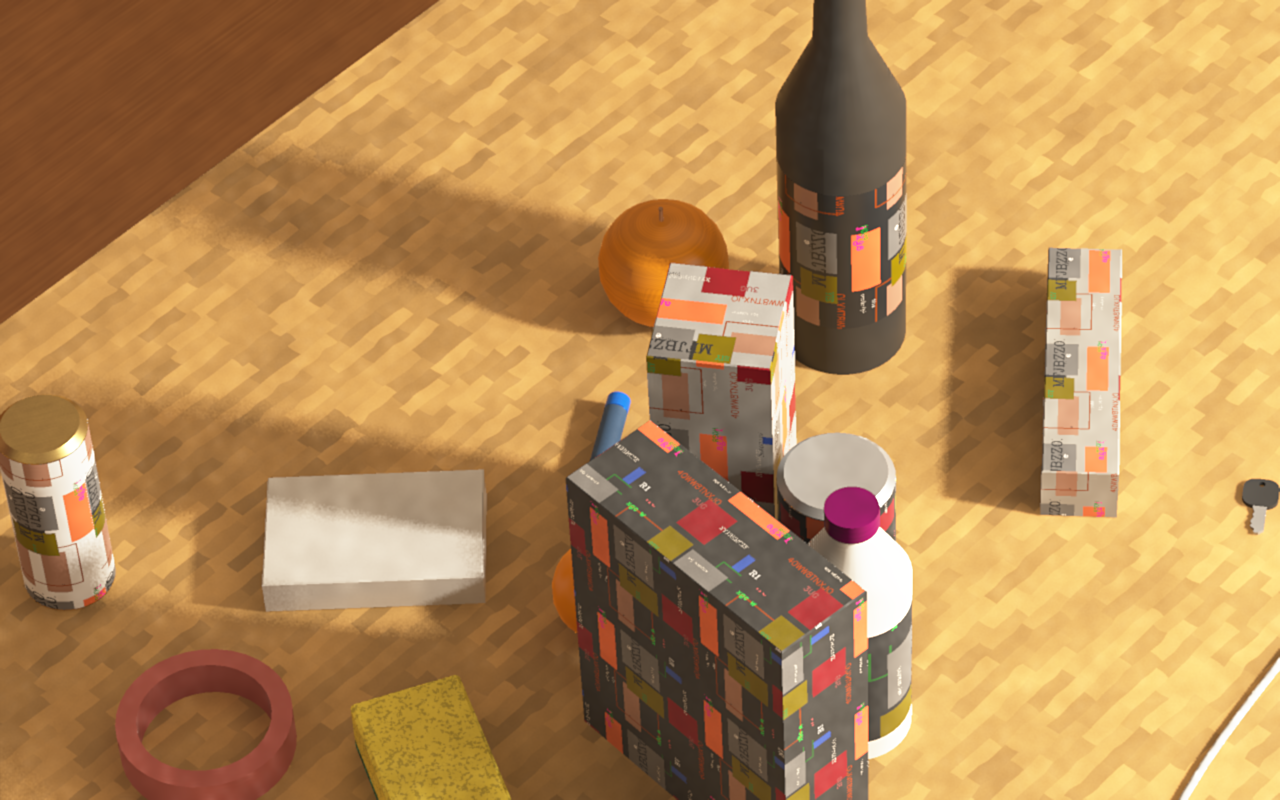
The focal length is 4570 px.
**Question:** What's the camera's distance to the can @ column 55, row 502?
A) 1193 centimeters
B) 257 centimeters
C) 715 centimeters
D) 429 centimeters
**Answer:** B

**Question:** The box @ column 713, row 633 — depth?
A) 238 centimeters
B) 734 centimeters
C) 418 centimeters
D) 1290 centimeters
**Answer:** A

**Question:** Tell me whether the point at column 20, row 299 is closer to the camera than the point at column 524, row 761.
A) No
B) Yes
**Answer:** A

